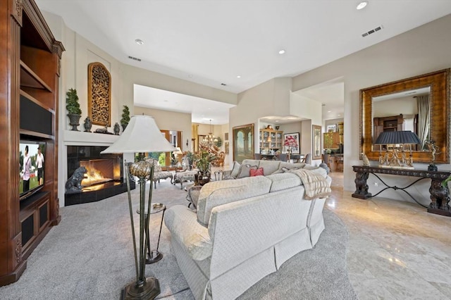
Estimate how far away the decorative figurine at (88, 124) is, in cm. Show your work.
Opposite edges: (87, 116), (87, 132)
Real size ≈ 36.1 cm
Size in pixels = 132 - 116 = 16 px
Focal length ≈ 180 px
Distance from the camera = focal length * real size / size in pixels = 180 * 36.1 / 16 = 406.1 cm
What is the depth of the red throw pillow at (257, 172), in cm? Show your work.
Opposite edges: (249, 172), (263, 171)
Real size ≈ 33.7 cm
Size in pixels = sqrt((263 - 249)^2 + (172 - 171)^2) = 14 px
Distance from the camera = focal length * real size / size in pixels = 180 * 33.7 / 14 = 433.3 cm
